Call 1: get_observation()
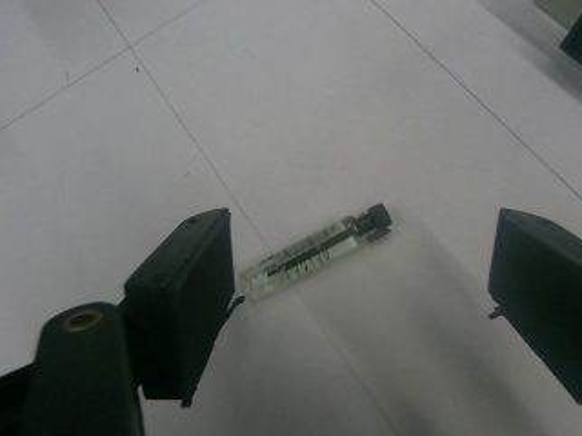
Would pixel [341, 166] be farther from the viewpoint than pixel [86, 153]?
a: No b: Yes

a

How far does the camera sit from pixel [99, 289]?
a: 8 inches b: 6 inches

b

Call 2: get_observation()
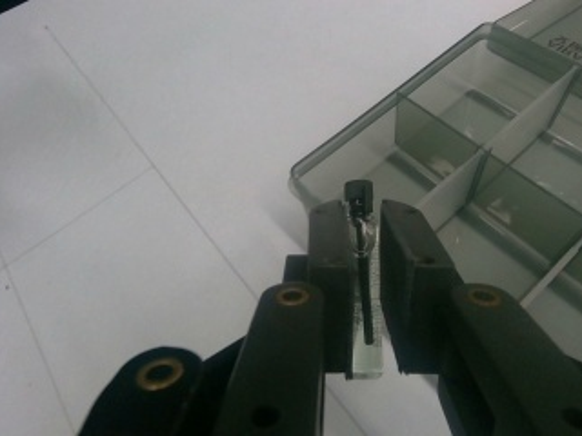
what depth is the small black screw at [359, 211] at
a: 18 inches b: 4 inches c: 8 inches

b

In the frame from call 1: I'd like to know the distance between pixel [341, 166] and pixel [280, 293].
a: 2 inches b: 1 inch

a

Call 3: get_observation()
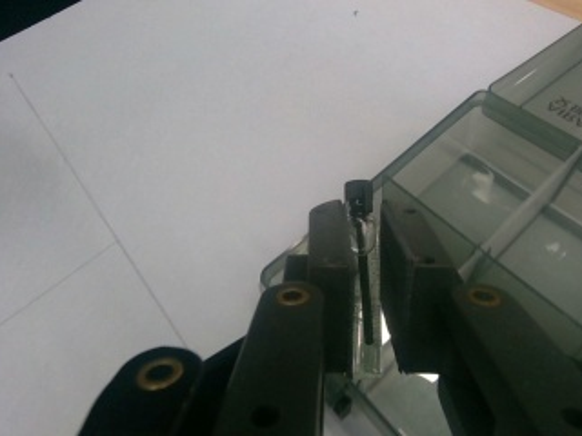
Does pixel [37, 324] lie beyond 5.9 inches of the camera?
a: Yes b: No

a

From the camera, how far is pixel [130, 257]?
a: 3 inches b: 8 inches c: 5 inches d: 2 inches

b

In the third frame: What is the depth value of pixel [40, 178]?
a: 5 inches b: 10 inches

b

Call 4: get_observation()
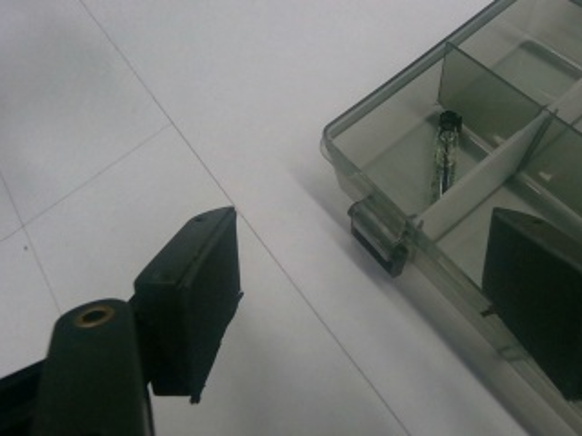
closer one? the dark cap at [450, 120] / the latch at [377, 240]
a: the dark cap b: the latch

b

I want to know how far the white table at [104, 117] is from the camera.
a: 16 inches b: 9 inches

b

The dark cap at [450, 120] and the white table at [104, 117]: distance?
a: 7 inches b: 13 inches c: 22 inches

a

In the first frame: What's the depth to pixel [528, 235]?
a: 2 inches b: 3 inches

b

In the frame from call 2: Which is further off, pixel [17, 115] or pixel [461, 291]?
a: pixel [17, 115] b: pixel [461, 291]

a

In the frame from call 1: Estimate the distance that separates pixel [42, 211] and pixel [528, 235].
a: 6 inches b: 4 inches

a

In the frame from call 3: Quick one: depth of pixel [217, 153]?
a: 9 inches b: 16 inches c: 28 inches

a

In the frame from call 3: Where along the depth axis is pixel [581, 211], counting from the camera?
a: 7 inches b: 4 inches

a

